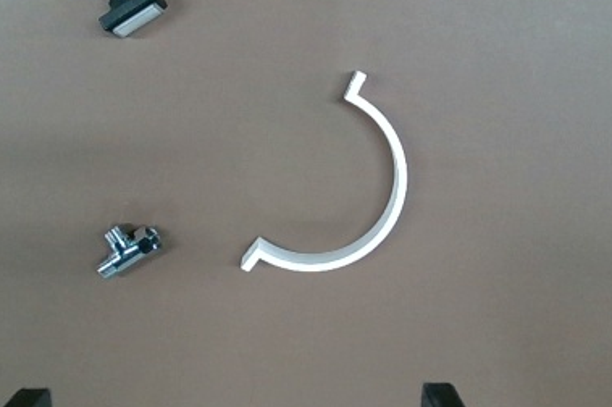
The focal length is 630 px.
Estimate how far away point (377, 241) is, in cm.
53.3
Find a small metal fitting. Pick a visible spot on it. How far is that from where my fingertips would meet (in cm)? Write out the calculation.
Where the fingertips would meet: pixel (240, 400), depth: about 16.4 cm
Small metal fitting: pixel (133, 246), depth: about 53.5 cm
Forward = object depth - fingertip depth = 53.5 - 16.4 = 37.1 cm
Right of the fingertips: about -11.5 cm
Down from the fingertips: about 0.8 cm
Total distance = sqrt(forward^2 + right^2 + down^2) = sqrt(37.1^2 + (-11.5)^2 + 0.8^2) = 38.8 cm
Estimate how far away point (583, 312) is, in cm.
55.7
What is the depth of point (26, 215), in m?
0.550
